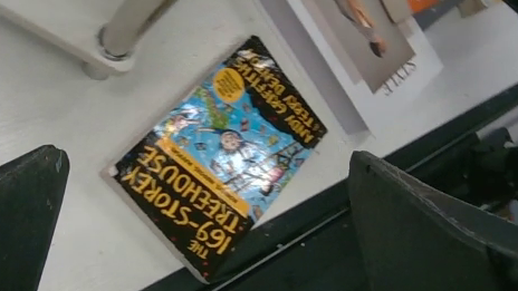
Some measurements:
Q1. right or left: where does the white book at column 383, row 65 have to go to get to the black-blue-yellow comic book at column 209, row 167?
1) right
2) left
A1. 2

Q2. Picture-wise, does getting the white book at column 383, row 65 to the black-blue-yellow comic book at column 209, row 167 require moving it down or up?
1) up
2) down
A2. 2

Q3. Please say whether the black-blue-yellow comic book at column 209, row 167 is too wide for gripper fingers that open to 7.3 centimetres.
1) No
2) Yes
A3. 2

